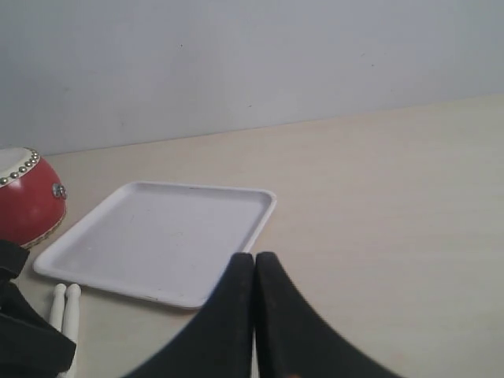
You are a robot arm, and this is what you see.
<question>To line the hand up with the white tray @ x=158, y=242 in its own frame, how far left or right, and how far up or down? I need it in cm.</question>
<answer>11.0 cm left / 17.0 cm down</answer>
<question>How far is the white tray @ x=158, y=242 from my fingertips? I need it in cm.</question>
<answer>37.5 cm</answer>
